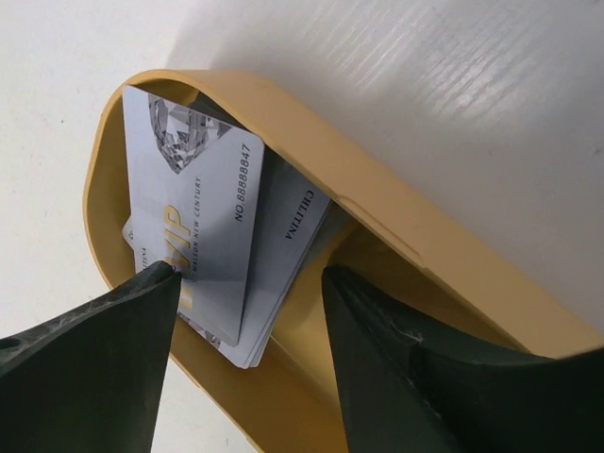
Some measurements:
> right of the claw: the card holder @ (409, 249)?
Yes
